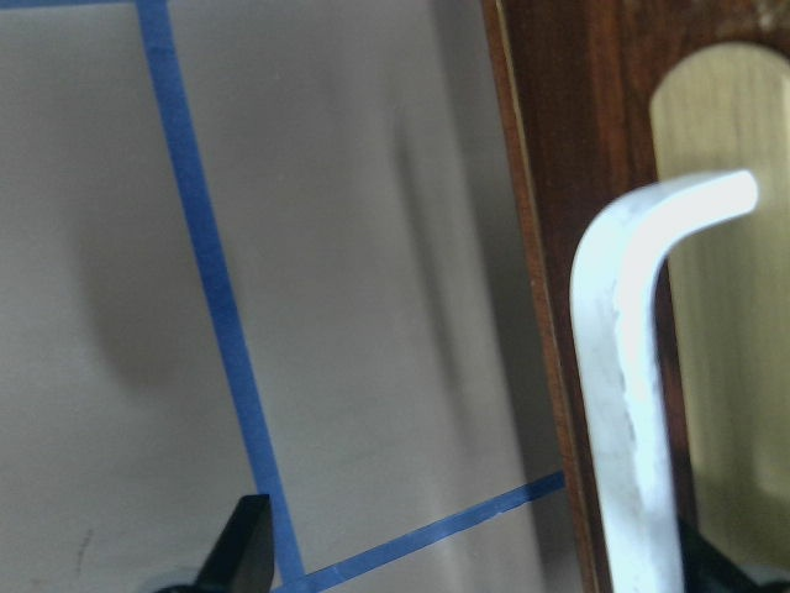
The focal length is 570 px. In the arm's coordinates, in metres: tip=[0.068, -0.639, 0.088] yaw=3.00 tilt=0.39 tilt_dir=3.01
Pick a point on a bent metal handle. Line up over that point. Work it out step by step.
Bent metal handle: at (623, 247)
Where the gripper would land: (347, 413)
Offset right in the image ≈ 0.022 m
Offset up in the image ≈ 0.071 m
Image right, in the arm's axes = (cos(yaw), sin(yaw)) = (cos(3.00), sin(3.00)) = (-0.990, 0.141)
Image up, in the arm's axes = (-sin(yaw), cos(yaw)) = (-0.141, -0.990)
Move = offset right · image right + offset up · image up = 0.022 · (-0.990, 0.141) + 0.071 · (-0.141, -0.990) = (-0.032, -0.067) m
Goal = tip + move = (0.068, -0.639) + (-0.032, -0.067) = (0.036, -0.706) m
Length of the move = √((-0.032)² + (-0.067)²) = 0.074 m
Lined up to begin with (within 0.02 m)? 0.074 ≥ 0.02, so no
